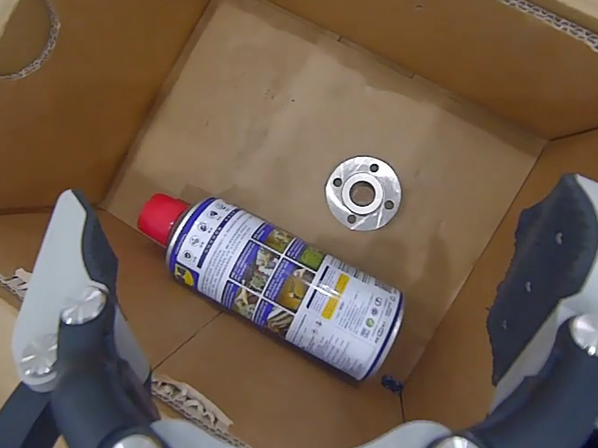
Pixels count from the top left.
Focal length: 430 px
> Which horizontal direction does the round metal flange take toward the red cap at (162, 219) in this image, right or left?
Left
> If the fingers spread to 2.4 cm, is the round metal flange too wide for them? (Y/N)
Y
